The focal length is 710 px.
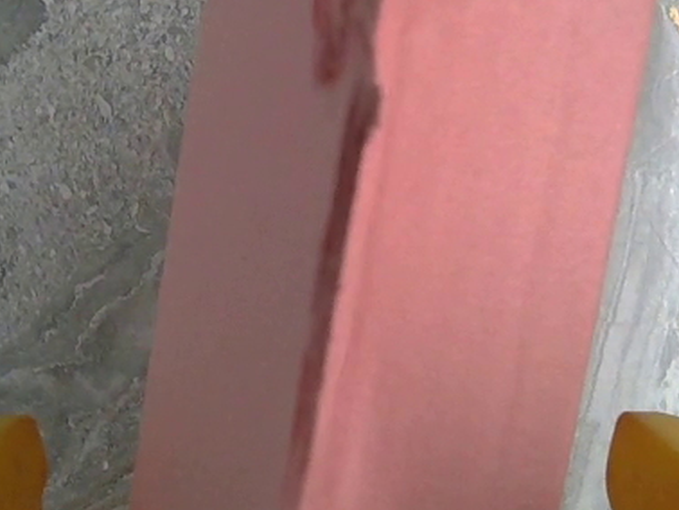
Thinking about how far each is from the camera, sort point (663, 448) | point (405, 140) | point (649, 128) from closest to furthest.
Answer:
point (405, 140)
point (663, 448)
point (649, 128)

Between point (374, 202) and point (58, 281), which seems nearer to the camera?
point (374, 202)

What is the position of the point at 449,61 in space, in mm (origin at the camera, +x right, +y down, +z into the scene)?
(10, -17, 62)

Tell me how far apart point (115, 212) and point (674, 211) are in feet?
0.444

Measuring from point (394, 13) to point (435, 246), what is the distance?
21mm

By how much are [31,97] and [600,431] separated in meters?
0.162

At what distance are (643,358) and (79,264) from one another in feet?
0.459

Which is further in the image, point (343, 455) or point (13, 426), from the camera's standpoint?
point (13, 426)

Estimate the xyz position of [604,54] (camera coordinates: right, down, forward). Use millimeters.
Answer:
(25, -19, 66)

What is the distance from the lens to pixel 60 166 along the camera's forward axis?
16.9 cm

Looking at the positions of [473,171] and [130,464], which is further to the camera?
[130,464]

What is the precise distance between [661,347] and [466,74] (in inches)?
5.40

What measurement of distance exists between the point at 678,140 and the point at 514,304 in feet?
0.412

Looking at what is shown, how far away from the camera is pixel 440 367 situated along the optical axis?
6.6 cm

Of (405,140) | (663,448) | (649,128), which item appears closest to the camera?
(405,140)

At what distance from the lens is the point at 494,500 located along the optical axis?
0.228 feet

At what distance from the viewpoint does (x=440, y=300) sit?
65 millimetres

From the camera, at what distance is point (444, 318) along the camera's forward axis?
2.58 inches

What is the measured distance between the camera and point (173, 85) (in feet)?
0.547

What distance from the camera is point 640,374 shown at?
6.97 inches

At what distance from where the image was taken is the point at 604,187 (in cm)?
6.8

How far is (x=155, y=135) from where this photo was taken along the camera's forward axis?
0.552 feet

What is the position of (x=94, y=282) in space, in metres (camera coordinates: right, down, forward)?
(-0.060, 0.007, 0.173)
